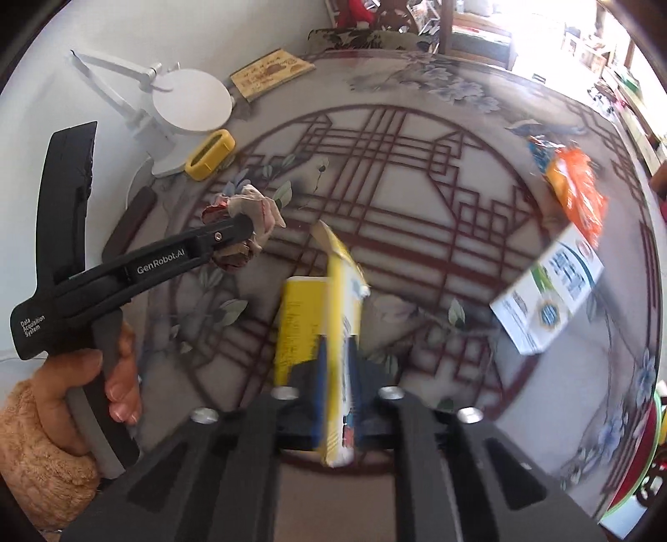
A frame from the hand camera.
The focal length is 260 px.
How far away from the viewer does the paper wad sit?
Approximately 17.8 centimeters.
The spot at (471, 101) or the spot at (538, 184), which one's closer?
The spot at (538, 184) is closer.
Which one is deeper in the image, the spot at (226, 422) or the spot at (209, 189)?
The spot at (209, 189).
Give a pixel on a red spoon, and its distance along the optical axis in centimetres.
The camera can't see the red spoon from here.
